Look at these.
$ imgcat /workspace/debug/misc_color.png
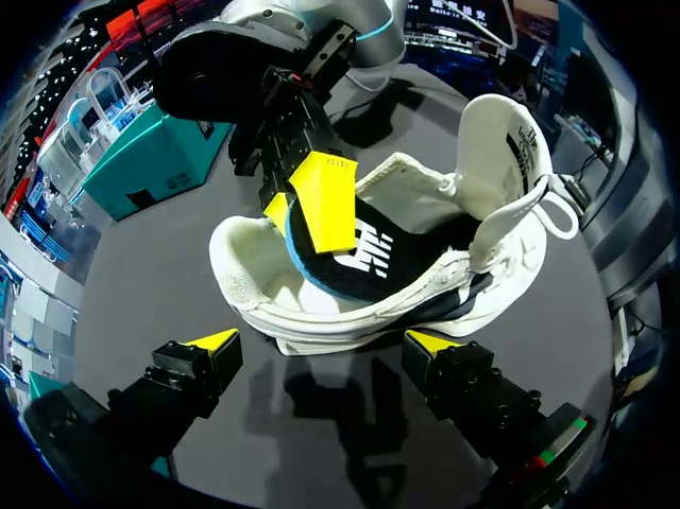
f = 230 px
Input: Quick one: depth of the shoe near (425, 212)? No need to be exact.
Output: about 147 millimetres
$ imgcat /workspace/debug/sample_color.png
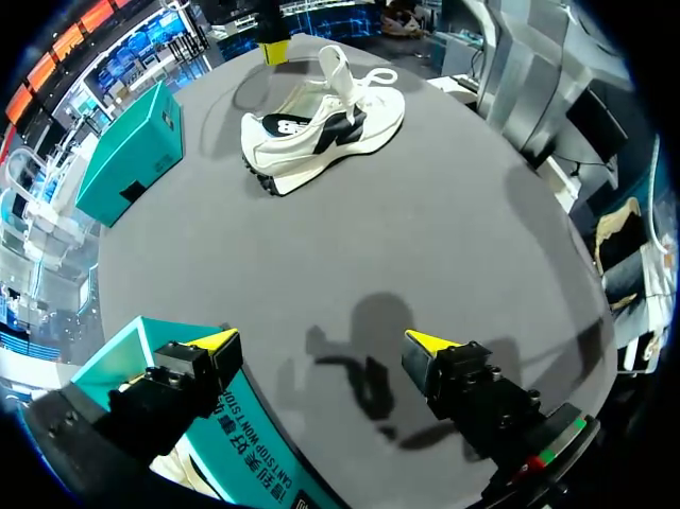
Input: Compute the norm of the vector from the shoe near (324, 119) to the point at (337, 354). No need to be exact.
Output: about 287 millimetres
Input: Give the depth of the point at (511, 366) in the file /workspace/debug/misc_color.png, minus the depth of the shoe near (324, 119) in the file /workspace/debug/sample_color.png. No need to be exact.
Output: -106 millimetres
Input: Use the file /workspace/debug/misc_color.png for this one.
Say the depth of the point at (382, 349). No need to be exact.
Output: about 175 millimetres
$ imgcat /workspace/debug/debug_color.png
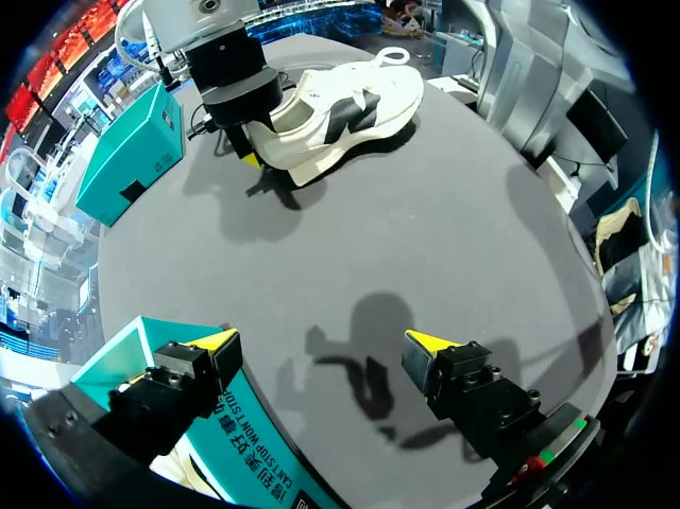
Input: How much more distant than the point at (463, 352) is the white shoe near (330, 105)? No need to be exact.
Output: about 178 millimetres
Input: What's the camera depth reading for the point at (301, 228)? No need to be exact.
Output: about 300 millimetres
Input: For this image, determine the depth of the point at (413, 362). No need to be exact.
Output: about 90 millimetres
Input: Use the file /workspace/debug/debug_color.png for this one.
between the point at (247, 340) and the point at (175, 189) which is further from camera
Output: the point at (175, 189)
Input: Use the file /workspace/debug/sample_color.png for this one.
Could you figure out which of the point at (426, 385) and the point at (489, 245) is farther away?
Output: the point at (489, 245)
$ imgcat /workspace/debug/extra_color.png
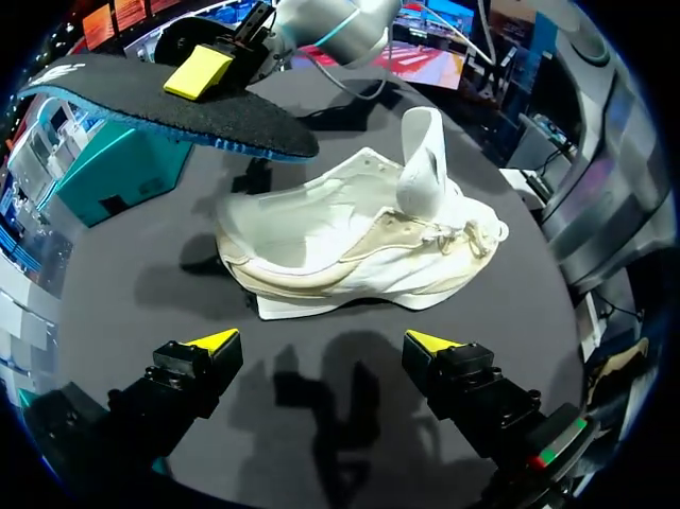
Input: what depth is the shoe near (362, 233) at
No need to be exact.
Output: about 135 millimetres
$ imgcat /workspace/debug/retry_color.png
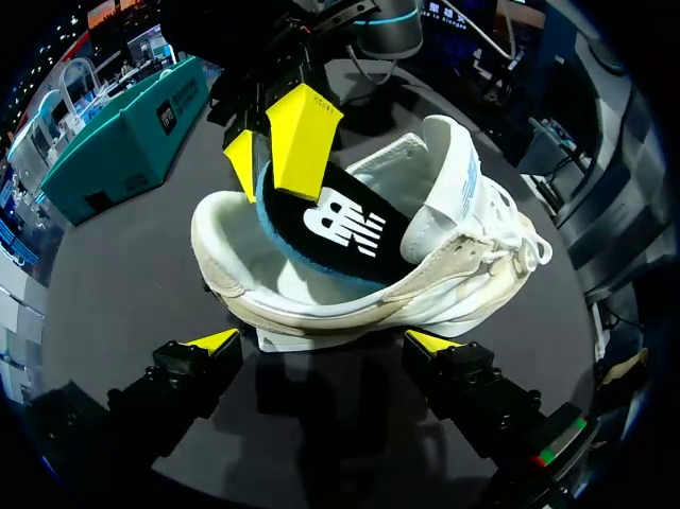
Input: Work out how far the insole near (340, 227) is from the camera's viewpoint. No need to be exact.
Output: about 96 millimetres
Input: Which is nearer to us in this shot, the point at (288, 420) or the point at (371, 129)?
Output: the point at (288, 420)
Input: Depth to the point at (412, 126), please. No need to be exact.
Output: about 327 millimetres
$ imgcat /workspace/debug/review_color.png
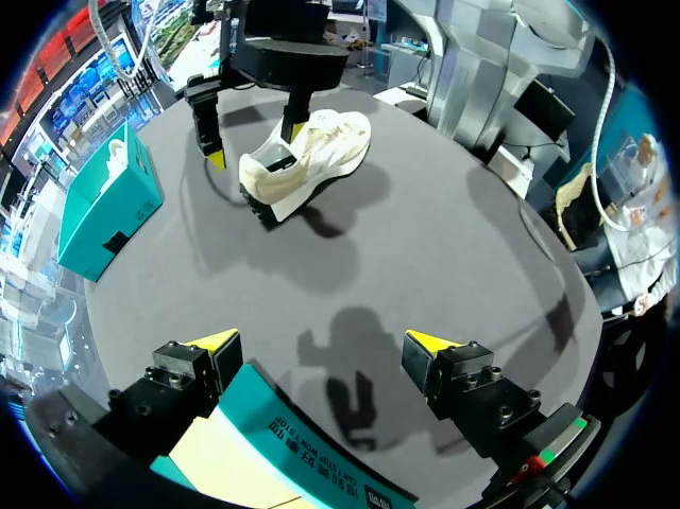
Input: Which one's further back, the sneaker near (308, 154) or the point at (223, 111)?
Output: the point at (223, 111)
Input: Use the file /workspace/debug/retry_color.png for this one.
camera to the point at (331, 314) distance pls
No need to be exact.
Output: about 95 millimetres
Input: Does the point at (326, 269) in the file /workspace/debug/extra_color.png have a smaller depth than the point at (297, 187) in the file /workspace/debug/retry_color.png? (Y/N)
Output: N
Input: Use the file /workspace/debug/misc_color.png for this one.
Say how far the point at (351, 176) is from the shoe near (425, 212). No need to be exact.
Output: about 81 millimetres
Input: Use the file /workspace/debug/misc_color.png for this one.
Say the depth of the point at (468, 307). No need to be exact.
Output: about 140 millimetres
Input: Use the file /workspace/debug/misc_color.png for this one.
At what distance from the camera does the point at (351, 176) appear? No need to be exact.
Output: about 90 millimetres
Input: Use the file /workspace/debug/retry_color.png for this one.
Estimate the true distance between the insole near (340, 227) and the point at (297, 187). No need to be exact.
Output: about 28 millimetres
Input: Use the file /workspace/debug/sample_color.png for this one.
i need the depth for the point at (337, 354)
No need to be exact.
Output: about 242 millimetres
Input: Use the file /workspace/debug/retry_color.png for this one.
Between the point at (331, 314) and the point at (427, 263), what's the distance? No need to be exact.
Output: about 45 millimetres
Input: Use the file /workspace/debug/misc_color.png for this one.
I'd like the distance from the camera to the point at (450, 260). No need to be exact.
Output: about 89 millimetres
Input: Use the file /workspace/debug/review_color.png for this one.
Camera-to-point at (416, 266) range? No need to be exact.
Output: about 325 millimetres
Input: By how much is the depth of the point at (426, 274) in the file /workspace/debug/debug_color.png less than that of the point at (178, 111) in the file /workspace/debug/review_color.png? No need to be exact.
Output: 320 millimetres
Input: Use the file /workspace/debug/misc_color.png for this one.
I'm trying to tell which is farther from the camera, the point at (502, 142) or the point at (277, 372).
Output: the point at (277, 372)
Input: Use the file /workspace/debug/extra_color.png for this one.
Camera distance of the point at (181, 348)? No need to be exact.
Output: about 64 millimetres
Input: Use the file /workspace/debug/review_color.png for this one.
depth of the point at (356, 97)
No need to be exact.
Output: about 511 millimetres
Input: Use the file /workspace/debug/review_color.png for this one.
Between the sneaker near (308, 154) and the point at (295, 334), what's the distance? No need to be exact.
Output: about 261 millimetres
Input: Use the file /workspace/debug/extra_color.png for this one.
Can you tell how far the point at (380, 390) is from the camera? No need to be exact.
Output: about 176 millimetres
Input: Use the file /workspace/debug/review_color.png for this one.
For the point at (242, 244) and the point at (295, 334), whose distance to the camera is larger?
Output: the point at (242, 244)
